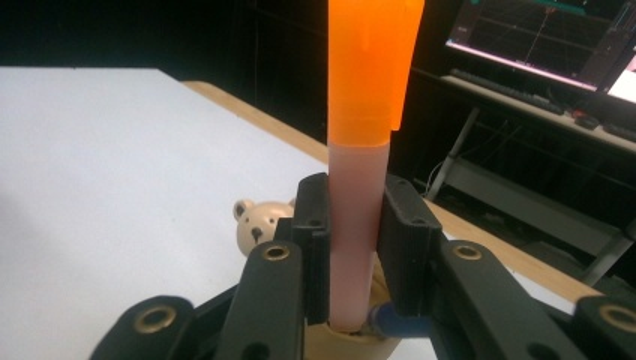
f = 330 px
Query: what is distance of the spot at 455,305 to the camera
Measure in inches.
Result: 2.4
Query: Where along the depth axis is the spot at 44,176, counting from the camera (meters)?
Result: 0.256
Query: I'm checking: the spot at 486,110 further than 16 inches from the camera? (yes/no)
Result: Yes
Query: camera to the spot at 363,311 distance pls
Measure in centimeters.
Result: 9.9
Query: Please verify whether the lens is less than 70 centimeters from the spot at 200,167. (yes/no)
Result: Yes
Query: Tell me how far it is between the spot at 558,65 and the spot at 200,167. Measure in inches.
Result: 61.8
